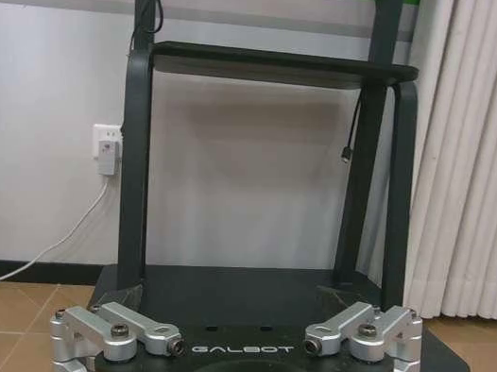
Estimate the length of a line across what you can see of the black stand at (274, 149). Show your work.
True size ≈ 54.6 cm
Edge pixels: (124, 139), (412, 159)
Size in the image = √((412 - 124)² + (159 - 139)²) = 289 px
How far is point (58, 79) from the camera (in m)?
0.871
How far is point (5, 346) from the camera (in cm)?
72.7
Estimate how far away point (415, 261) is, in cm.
88.6
